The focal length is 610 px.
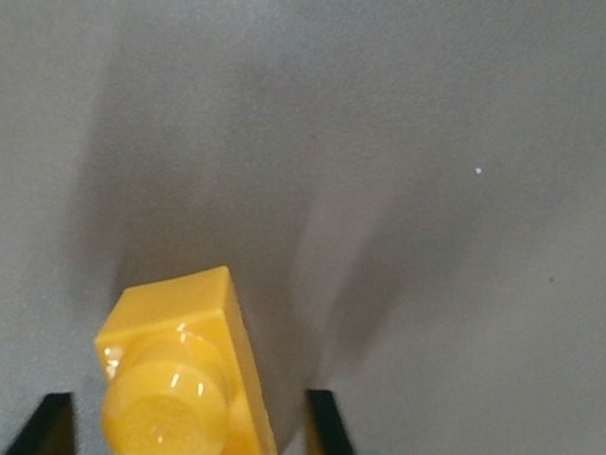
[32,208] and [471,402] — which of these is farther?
[471,402]

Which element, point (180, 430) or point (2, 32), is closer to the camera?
point (180, 430)

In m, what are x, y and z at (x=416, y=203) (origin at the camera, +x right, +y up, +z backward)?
(0.031, 0.007, -0.172)

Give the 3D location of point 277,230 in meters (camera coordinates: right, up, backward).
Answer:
(-0.007, -0.001, -0.170)

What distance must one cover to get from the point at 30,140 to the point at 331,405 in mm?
105

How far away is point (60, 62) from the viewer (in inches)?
6.10

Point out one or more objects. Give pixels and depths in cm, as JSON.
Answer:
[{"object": "yellow block", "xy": [184, 395], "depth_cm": 12.3}]

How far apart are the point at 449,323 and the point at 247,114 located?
82 millimetres

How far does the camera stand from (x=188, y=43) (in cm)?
15.7

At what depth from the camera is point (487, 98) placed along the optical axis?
0.168 meters

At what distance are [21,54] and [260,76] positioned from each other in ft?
0.212

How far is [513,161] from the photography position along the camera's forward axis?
17.3cm

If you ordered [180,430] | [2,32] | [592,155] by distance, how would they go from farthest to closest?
1. [592,155]
2. [2,32]
3. [180,430]

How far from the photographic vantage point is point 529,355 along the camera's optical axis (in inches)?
7.26

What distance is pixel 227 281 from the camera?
0.160m

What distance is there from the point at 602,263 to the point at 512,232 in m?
0.027

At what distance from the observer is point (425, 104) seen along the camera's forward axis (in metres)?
0.167

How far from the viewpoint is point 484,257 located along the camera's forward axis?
17.7cm
